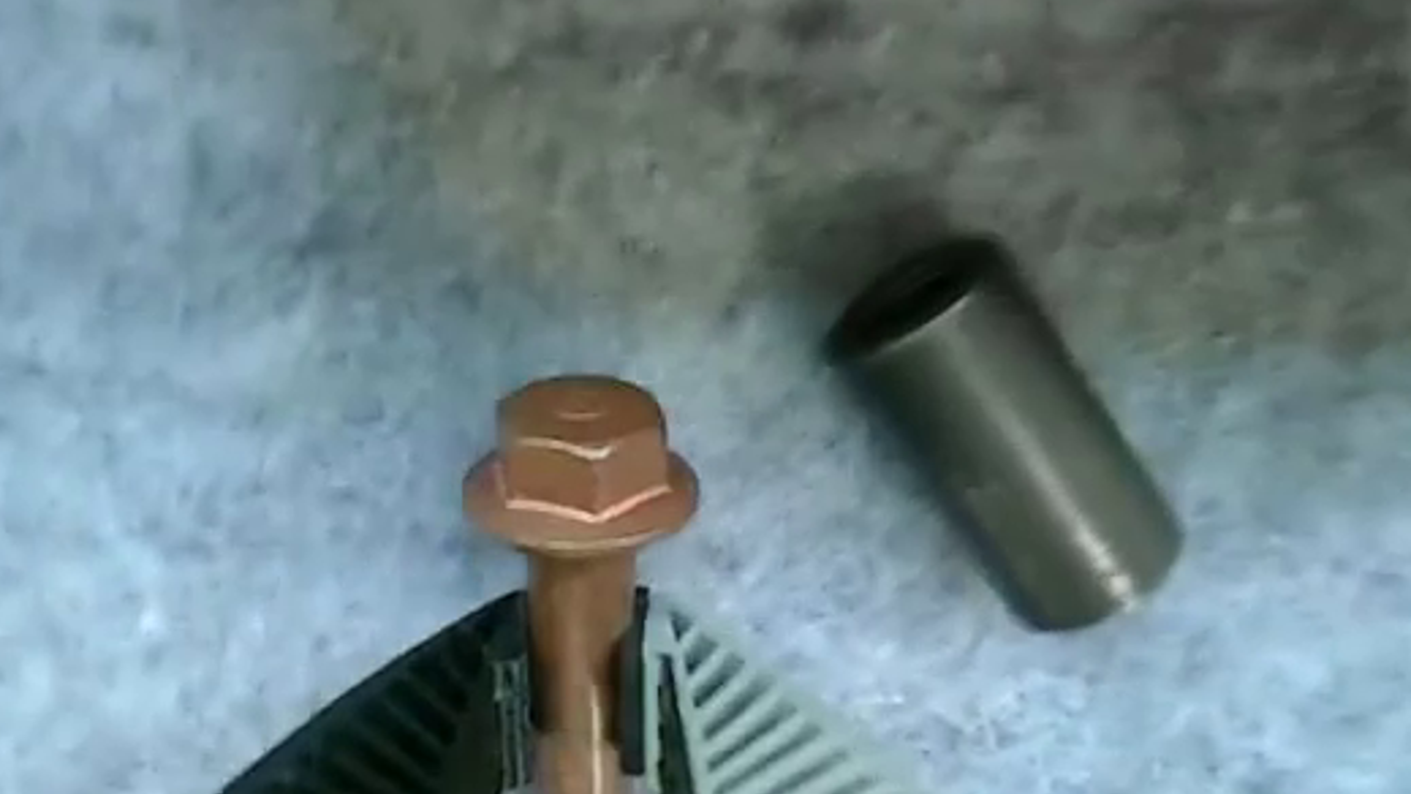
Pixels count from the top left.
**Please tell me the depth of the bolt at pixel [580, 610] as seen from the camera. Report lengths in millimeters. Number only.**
110

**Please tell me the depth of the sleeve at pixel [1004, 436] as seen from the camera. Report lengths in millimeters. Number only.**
103

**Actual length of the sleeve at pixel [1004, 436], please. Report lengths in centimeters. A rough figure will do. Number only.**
4

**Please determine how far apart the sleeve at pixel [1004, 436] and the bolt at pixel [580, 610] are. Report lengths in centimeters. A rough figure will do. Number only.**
4

